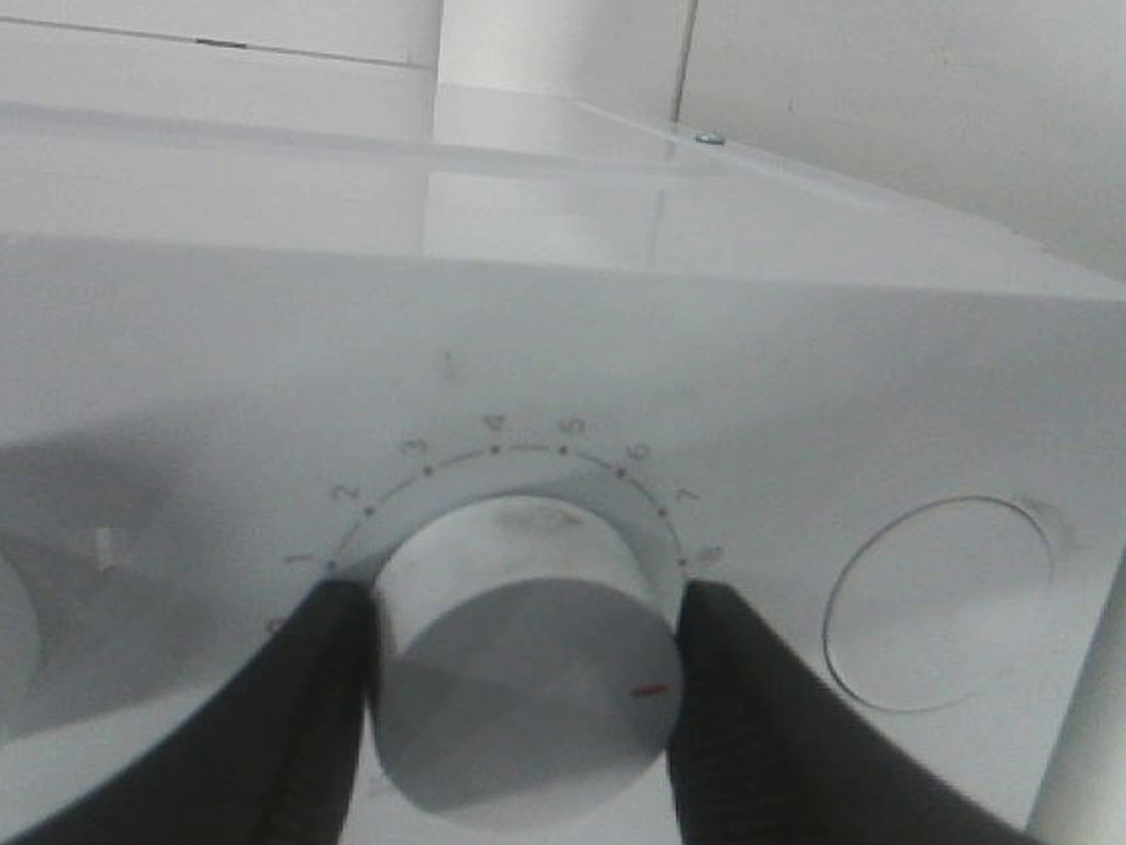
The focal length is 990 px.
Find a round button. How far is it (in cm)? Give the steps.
Location: (938, 576)
Edge pixels: (831, 669), (1045, 541)
Size in the image = sqrt((1045 - 831)**2 + (669 - 541)**2) = 249 px
Actual size ~ 3.3 cm
Depth = focal length * actual size / size in the image = 990 * 3.3 / 249 = 13.1 cm
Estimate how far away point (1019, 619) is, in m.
0.14
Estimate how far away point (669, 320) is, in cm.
11.4
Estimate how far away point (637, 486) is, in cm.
11.9
